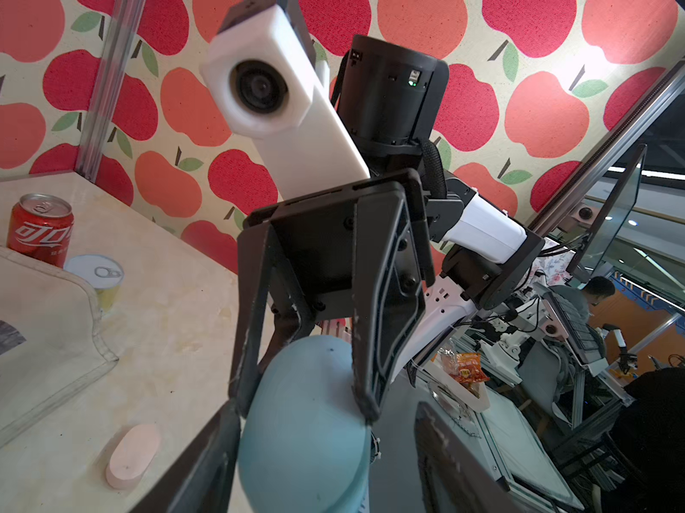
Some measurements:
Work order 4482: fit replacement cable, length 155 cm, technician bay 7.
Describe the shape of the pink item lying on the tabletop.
A rounded oval

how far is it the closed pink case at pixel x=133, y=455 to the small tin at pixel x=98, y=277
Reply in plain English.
Roughly 24.6 cm.

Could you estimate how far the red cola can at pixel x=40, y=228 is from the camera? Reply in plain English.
I'd estimate 37.3 cm.

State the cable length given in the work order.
155 cm

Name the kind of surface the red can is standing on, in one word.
Table

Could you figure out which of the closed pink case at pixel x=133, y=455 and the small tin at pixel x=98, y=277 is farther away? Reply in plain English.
I'd go with the small tin.

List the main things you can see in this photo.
There is a black gripper holding a light blue object, a red drink can, a short tin, a pink item, a beige fabric item and robot arms in front of fruit-patterned wallpaper.

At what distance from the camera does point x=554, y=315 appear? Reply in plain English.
I'd estimate 64.7 cm.

